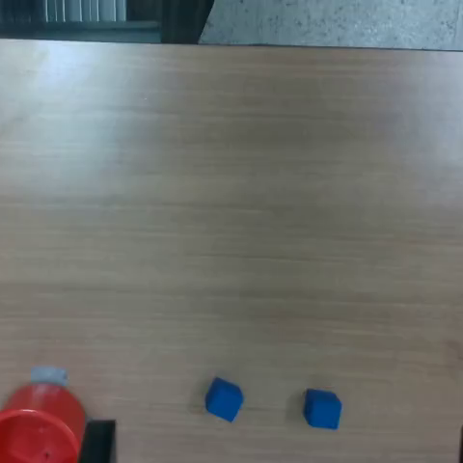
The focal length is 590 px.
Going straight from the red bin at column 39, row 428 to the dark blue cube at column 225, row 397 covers 17.5 centimetres.
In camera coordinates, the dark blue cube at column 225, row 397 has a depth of 52.4 centimetres.
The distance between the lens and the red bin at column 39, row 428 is 54.9 centimetres.
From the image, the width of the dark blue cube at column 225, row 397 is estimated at 3.1 centimetres.
